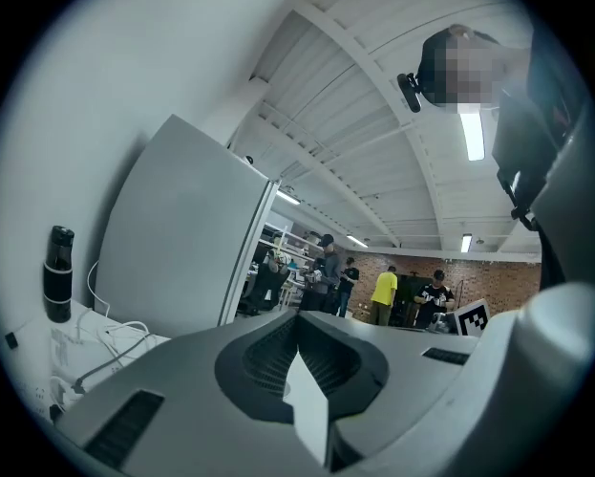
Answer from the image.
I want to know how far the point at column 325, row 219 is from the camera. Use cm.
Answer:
439 centimetres
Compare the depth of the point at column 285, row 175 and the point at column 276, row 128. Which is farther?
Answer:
the point at column 285, row 175
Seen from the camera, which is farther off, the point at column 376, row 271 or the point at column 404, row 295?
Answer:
the point at column 376, row 271
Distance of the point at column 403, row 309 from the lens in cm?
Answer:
317 centimetres
